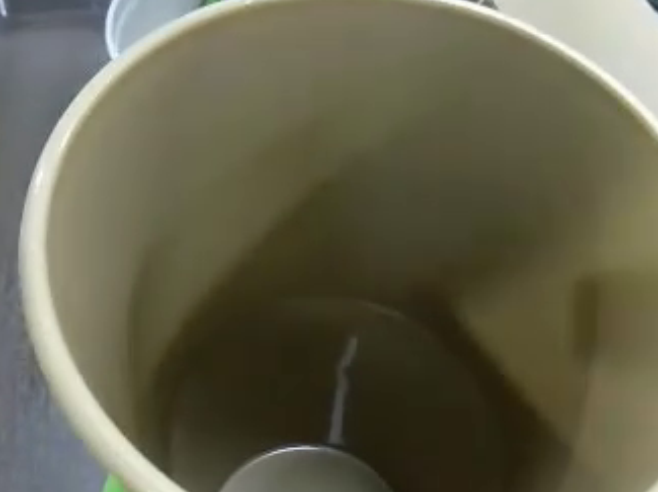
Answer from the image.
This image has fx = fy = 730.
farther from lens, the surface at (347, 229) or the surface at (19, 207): The surface at (19, 207)
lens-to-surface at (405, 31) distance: 11.2 centimeters
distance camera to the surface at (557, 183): 11.6 centimeters
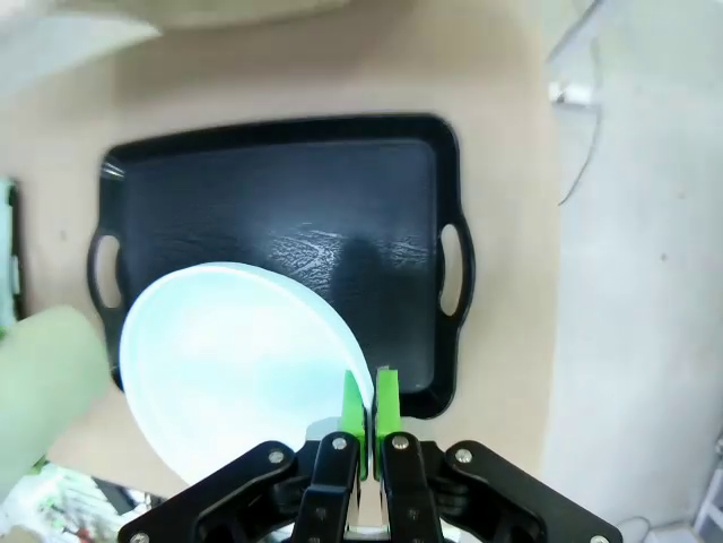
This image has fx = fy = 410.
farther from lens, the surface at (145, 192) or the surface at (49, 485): The surface at (49, 485)
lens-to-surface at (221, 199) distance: 40.2 centimeters
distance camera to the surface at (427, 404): 38.7 centimeters
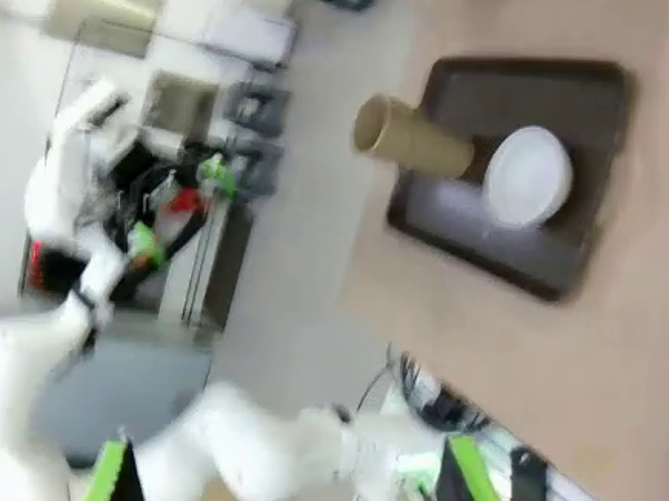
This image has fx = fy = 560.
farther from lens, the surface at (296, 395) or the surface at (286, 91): The surface at (286, 91)
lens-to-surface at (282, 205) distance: 367.7 centimeters
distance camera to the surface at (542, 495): 71.0 centimeters
